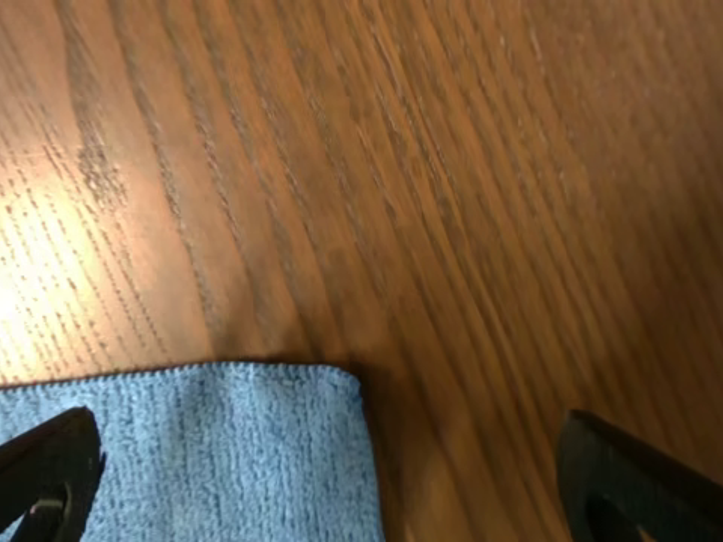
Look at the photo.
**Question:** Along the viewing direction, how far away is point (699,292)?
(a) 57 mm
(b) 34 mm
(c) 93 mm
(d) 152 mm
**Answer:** (d) 152 mm

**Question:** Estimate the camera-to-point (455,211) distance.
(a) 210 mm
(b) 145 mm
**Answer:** (b) 145 mm

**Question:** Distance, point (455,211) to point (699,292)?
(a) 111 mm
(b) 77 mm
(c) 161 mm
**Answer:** (b) 77 mm

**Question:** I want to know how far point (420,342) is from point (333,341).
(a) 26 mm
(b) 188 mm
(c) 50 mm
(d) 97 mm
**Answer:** (a) 26 mm

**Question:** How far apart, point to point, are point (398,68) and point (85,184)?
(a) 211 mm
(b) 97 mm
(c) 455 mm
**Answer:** (b) 97 mm

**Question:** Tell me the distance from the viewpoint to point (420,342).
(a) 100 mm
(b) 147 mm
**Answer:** (b) 147 mm

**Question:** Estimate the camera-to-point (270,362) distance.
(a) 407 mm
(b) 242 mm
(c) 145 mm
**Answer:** (c) 145 mm

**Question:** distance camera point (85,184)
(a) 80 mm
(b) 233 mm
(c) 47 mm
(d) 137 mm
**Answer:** (d) 137 mm

